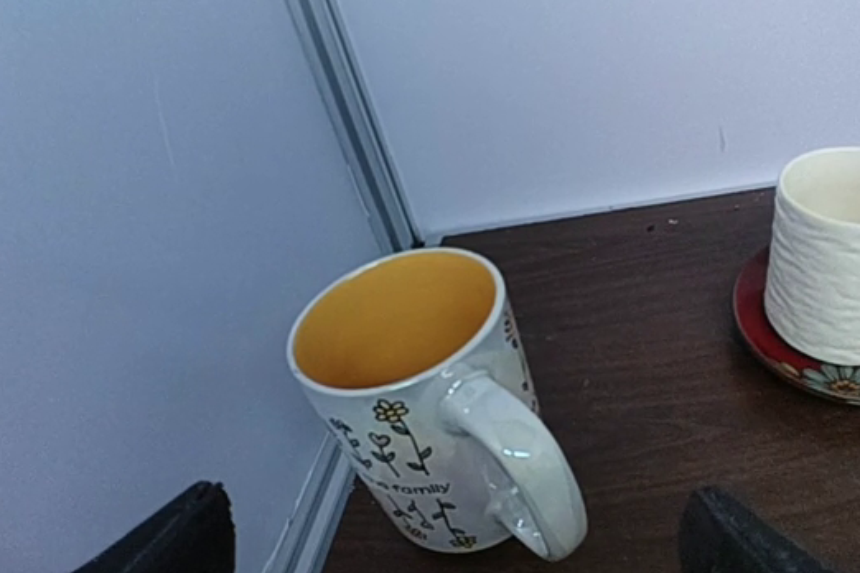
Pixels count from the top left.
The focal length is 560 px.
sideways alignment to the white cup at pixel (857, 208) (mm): right by 228
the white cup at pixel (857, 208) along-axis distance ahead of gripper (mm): 183
